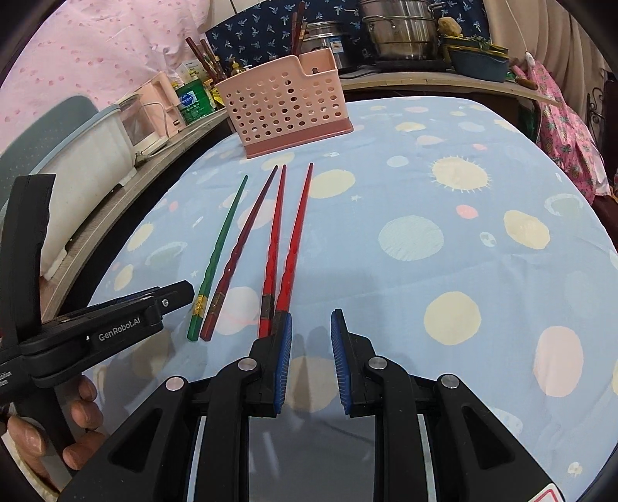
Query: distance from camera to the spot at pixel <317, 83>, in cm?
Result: It's 27.8 cm away.
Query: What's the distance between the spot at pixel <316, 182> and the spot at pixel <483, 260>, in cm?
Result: I get 18.4 cm.
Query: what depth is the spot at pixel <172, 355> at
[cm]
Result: Roughly 15.6 cm.
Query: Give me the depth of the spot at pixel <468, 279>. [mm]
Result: It's roughly 129 mm from the lens.
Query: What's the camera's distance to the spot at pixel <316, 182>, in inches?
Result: Looks like 9.9 in.
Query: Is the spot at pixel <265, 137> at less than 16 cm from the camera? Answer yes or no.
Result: No.
